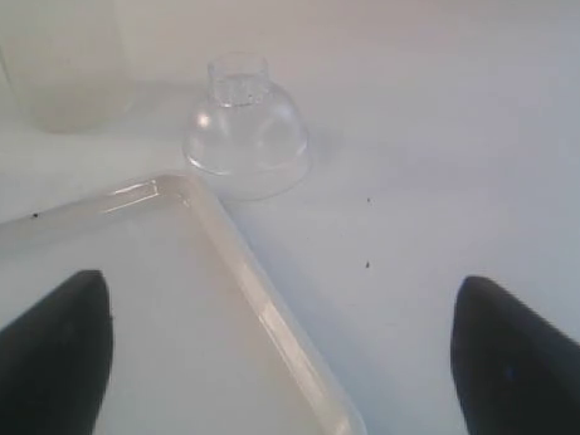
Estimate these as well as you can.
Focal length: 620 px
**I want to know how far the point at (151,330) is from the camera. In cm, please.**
It's 32.2 centimeters away.

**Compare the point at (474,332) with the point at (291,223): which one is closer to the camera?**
Pretty sure it's the point at (474,332).

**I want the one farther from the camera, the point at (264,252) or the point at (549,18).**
The more distant is the point at (549,18).

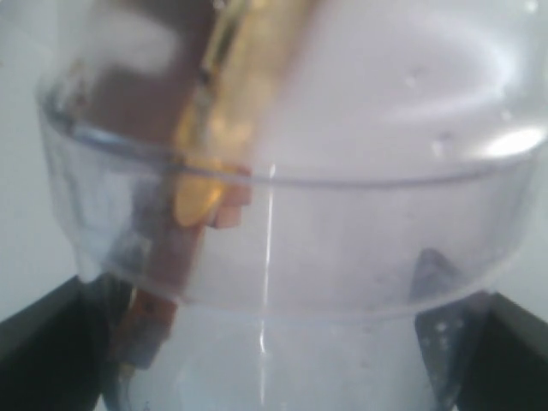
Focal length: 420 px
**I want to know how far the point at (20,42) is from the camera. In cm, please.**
It's 32.6 centimeters away.

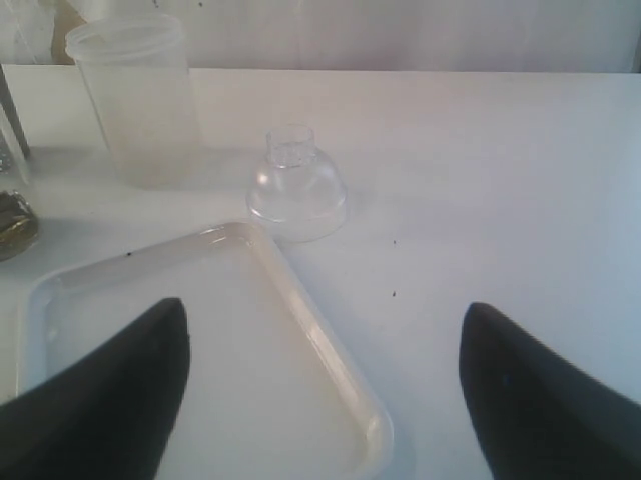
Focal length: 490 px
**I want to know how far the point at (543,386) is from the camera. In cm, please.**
It's 8.2 centimeters away.

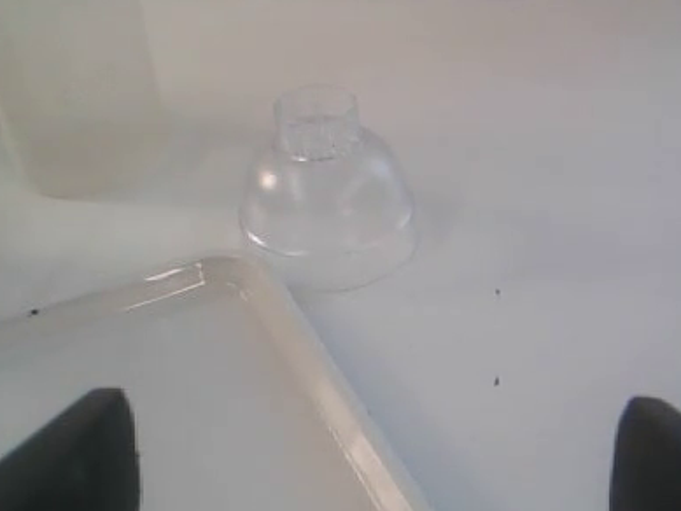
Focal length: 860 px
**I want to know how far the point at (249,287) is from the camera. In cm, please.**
It's 40.8 centimeters away.

